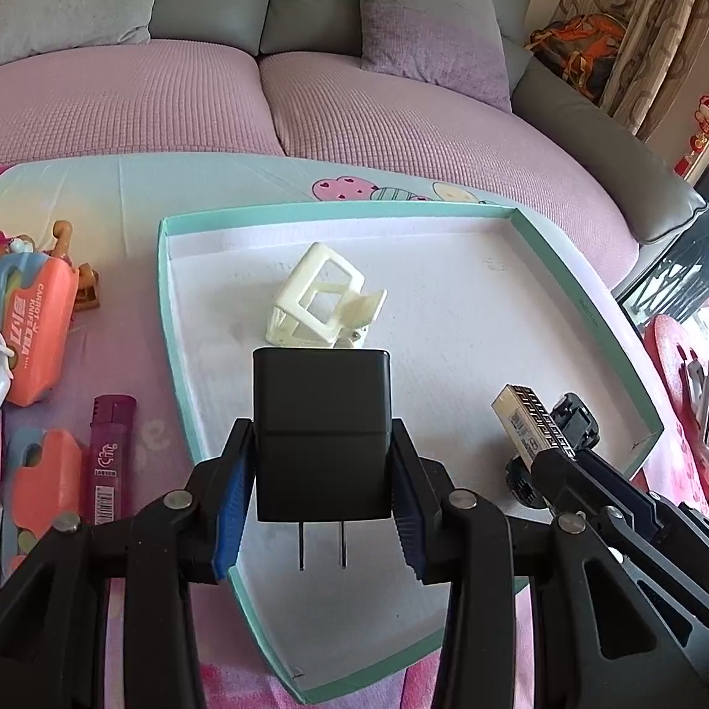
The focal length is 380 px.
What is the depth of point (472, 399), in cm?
19.7
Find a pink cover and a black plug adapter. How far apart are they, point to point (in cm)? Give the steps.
Pink cover: at (335, 112), depth ≈ 42.4 cm
Black plug adapter: at (321, 422), depth ≈ 10.2 cm
Offset in the image plane ≈ 31.0 cm
Depth offset = 42.4 - 10.2 = 32.2 cm
Straight-line distance = √(offset in the image plane² + depth offset²) = √(31.0² + 32.2²) = 44.7 cm
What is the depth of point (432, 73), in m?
0.618
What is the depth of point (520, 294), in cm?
26.4
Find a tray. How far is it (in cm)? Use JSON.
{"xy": [485, 308], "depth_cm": 24.3}
